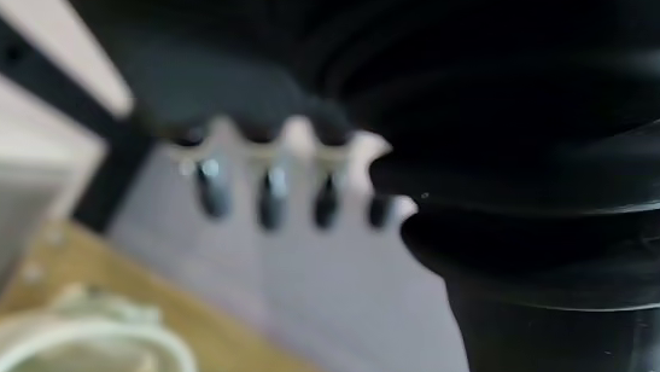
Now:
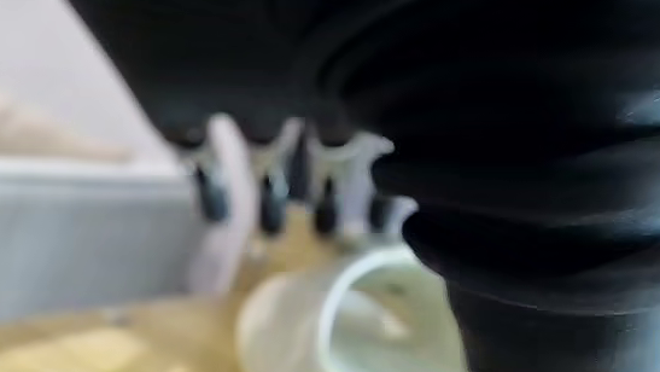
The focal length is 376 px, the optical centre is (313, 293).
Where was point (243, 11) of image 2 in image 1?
on the gripper
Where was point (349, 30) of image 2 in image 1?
on the gripper
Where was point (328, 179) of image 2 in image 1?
on the gripper
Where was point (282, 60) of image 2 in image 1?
on the gripper
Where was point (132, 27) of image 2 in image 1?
on the gripper
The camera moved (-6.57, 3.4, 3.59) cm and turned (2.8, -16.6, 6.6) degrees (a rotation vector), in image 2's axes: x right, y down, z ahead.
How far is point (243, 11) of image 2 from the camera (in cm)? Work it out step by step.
In image 1: it moves with the camera, so can't triangulate
Estimated depth ≈ 6.5 cm
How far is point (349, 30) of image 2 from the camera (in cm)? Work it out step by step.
In image 1: it moves with the camera, so can't triangulate
Estimated depth ≈ 6.0 cm
